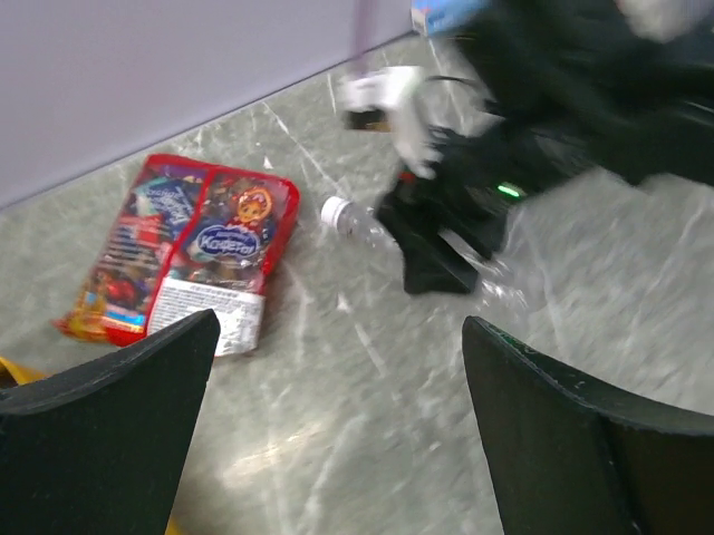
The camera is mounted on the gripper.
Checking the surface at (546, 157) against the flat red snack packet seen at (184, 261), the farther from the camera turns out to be the flat red snack packet seen at (184, 261).
